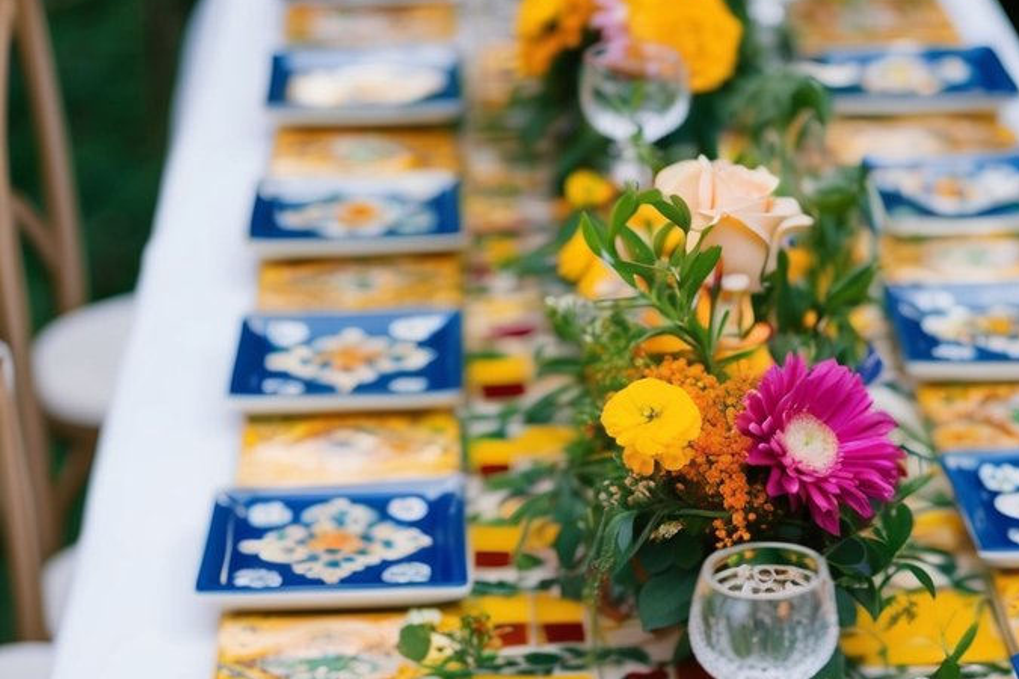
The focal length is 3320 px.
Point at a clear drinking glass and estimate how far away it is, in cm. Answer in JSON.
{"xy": [766, 670], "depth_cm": 154.3}
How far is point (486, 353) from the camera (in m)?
2.21
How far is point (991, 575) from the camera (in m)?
1.91
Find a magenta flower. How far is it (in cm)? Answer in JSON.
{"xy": [820, 439], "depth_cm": 167.6}
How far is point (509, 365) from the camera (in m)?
2.19
